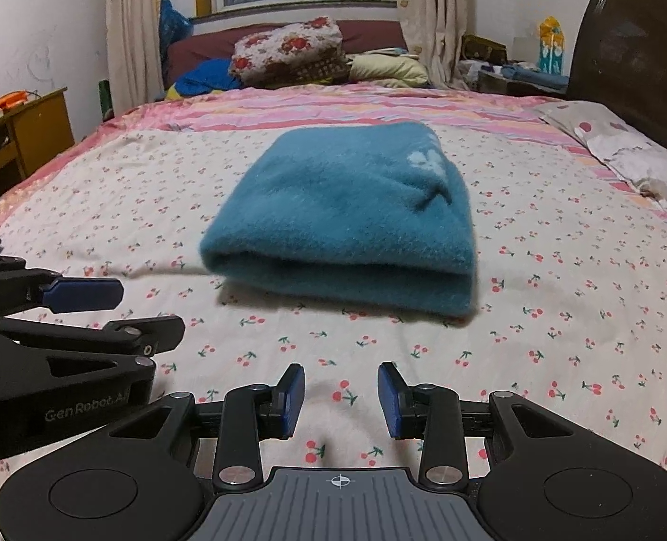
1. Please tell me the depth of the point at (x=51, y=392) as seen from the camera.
The point at (x=51, y=392) sits about 6.7 cm away.
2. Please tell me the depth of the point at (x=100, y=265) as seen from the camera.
The point at (x=100, y=265) sits about 32.9 cm away.
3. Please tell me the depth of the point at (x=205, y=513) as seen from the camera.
The point at (x=205, y=513) sits about 4.5 cm away.
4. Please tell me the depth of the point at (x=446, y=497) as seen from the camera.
The point at (x=446, y=497) sits about 4.9 cm away.
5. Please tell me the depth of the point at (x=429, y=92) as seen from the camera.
The point at (x=429, y=92) sits about 100.7 cm away.
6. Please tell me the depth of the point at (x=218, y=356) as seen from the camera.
The point at (x=218, y=356) sits about 24.4 cm away.
